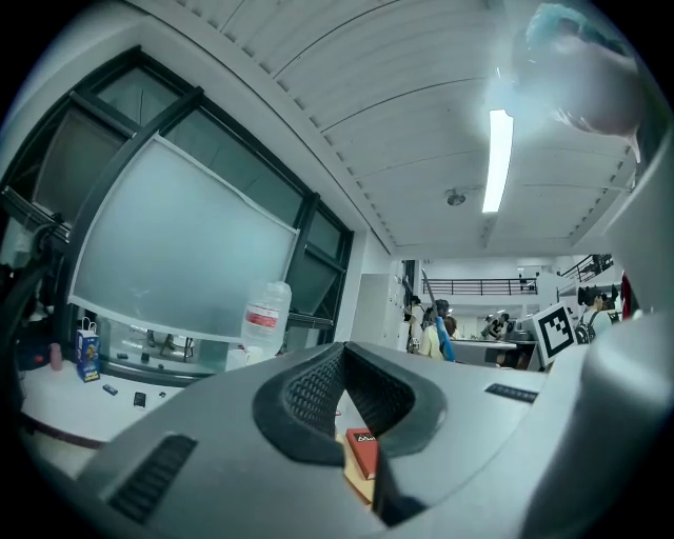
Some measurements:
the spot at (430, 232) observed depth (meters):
2.647
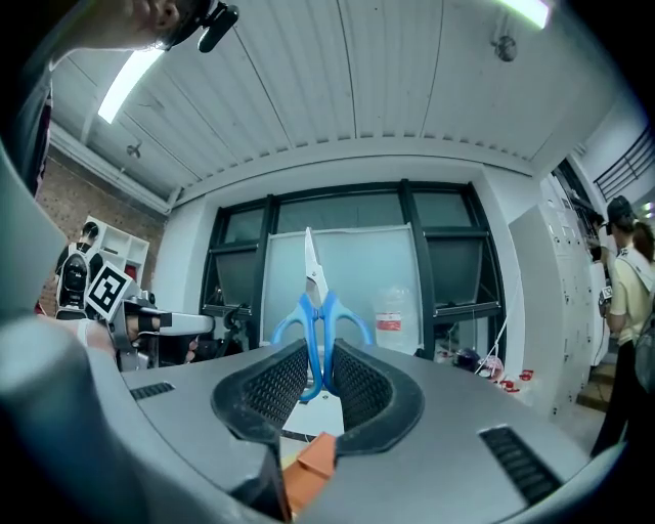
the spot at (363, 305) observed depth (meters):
1.440
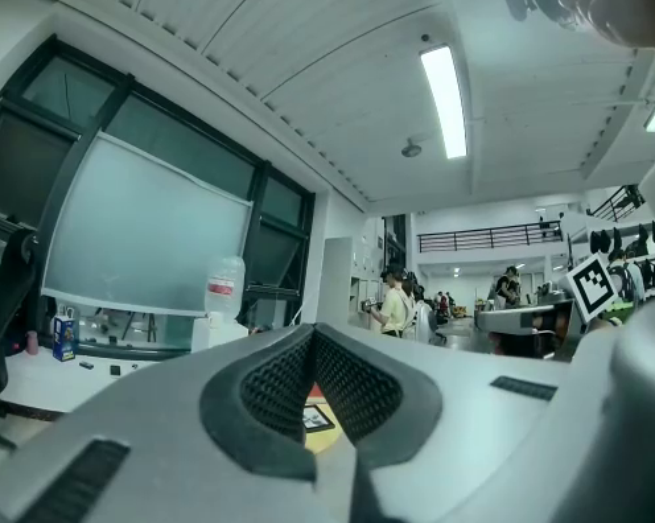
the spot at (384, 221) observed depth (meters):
4.878
